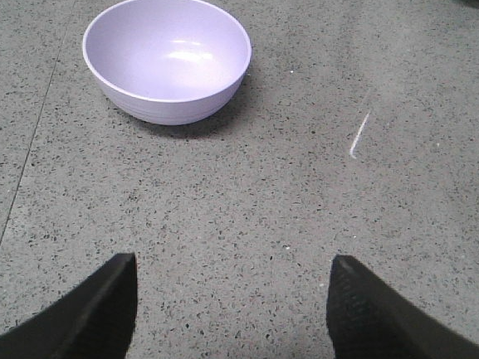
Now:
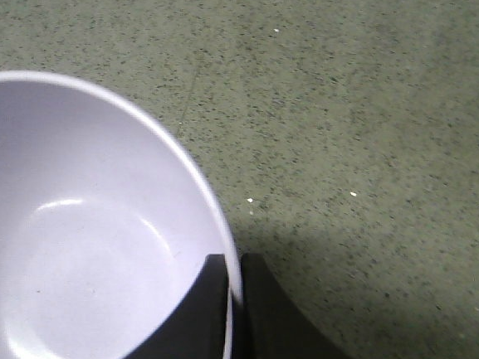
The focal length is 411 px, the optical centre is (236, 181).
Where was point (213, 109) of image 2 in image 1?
[74, 114]
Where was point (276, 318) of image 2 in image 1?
on the gripper
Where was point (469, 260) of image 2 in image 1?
[316, 221]
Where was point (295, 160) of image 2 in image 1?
[161, 154]
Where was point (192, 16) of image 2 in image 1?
[43, 31]
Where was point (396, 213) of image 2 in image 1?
[254, 191]
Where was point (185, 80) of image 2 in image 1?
[40, 88]
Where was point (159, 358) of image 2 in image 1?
on the gripper
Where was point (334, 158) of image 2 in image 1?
[197, 150]
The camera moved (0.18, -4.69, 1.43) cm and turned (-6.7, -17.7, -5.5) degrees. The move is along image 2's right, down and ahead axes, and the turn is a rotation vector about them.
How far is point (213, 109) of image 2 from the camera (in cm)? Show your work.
In image 1: (74, 114)
Lens distortion: small
Corrected for the turn = (74, 114) rotated by (6.7, 17.7, 5.5) degrees = (215, 61)
Parallax in y = 61 - 109 = -48 px
Pixels from centre = 61 - 181 = -120 px
Depth = (focal length · move down - pixels from centre · move ahead) / parallax = (411 · (-4.69) - (-120) · 1.43) / (-48) = (-1927.59 - (-171.6)) / (-48) = -1755.99 / (-48) = 36.6 cm
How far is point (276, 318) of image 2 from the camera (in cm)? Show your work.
In image 1: it moves with the camera, so can't triangulate
Depth by eye ≈ 8.2 cm
